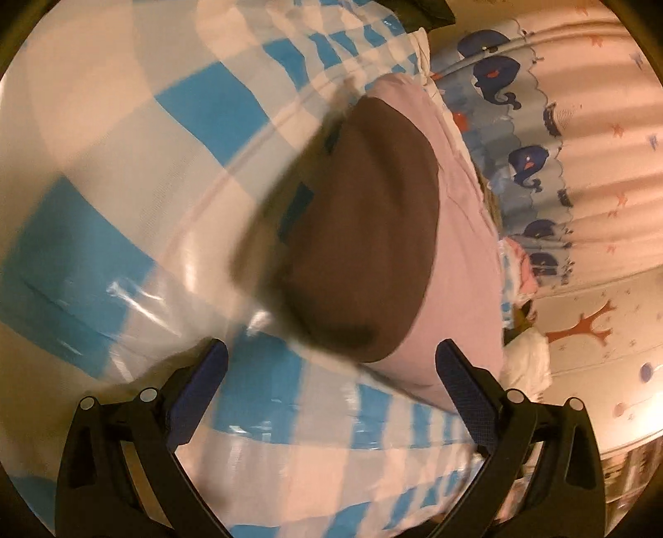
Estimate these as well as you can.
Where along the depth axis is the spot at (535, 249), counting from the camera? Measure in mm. 1167
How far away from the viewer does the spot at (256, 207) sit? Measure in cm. 11.7
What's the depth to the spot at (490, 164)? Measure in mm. 845
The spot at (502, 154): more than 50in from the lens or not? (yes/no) No.
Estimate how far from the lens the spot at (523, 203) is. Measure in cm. 94.8
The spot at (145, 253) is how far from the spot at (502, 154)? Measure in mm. 1172
